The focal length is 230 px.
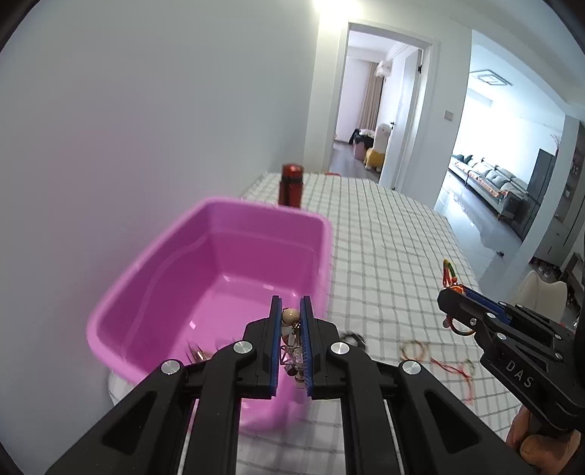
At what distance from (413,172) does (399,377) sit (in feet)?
7.854

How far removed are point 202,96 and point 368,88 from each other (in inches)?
225.12

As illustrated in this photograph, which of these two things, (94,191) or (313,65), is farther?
(313,65)

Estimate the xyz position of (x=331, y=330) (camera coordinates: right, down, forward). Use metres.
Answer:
(0.015, 0.037, 0.086)

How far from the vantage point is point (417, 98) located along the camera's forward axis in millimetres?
1805

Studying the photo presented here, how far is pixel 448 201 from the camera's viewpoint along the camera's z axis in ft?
12.024

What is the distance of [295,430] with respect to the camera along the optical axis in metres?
0.264

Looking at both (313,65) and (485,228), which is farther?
(485,228)

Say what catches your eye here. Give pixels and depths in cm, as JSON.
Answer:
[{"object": "tablecloth", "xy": [386, 249], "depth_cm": 68.1}, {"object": "pink bin", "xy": [214, 278], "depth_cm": 48.9}]

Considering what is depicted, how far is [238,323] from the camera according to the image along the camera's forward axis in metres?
0.416

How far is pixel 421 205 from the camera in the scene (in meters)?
1.025

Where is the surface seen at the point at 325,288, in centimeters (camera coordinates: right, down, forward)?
(3.9, 6.0, 27.1)

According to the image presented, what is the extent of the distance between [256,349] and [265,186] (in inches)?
36.14

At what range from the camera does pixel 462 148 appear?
16.533ft

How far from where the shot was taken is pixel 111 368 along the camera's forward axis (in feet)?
0.476

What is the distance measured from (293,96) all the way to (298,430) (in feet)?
4.982

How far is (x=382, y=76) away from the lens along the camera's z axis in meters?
4.295

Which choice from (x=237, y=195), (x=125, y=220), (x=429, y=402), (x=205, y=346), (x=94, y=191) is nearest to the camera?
(x=429, y=402)
